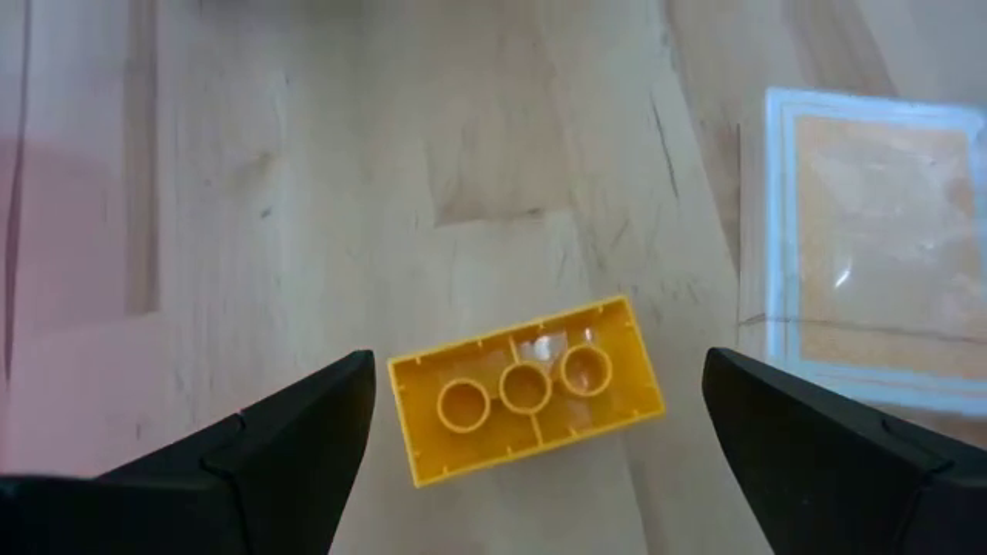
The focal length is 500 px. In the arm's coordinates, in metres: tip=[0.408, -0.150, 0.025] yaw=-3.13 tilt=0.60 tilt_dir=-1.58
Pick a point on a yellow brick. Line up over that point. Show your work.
Yellow brick: at (525, 387)
Where the gripper would land: (537, 374)
Gap right in the picture: about -0.003 m
Gap up in the picture: about -0.003 m
Picture right, in the arm's axes = (cos(yaw), sin(yaw)) = (cos(-3.13), sin(-3.13)) = (-1.000, -0.012)
Picture up, in the arm's axes = (-sin(yaw), cos(yaw)) = (0.012, -1.000)
Move = gap right * picture right + gap up * picture up = -0.003 * (-1.000, -0.012) + (-0.003) * (0.012, -1.000) = (0.003, 0.003) m
Goal = tip + move = (0.408, -0.150) + (0.003, 0.003) = (0.411, -0.147) m
Distance to move = sqrt(0.003^2 + 0.003^2) = 0.004 m
Lined up to begin with (within 0.02 m)? 0.004 < 0.02, so yes
